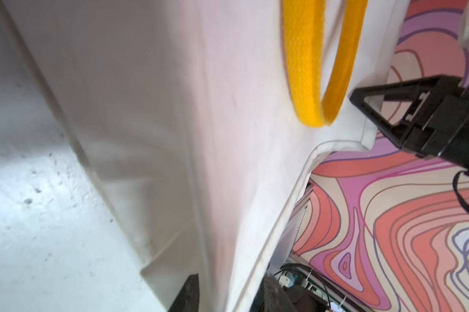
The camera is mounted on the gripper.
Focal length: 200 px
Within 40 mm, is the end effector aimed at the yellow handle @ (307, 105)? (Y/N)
N.

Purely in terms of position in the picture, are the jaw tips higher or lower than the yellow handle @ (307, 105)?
Lower.

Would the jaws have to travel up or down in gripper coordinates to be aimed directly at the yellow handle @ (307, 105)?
Up.

